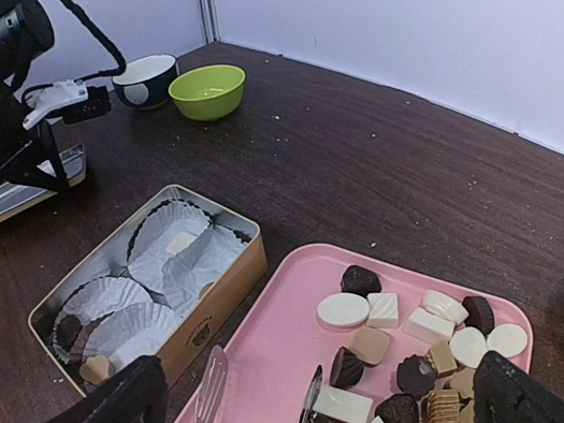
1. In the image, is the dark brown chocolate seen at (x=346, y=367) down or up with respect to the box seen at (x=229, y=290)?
Down.
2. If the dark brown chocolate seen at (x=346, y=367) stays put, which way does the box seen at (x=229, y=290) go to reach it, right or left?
Right.
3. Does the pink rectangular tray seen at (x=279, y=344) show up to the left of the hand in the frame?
Yep.
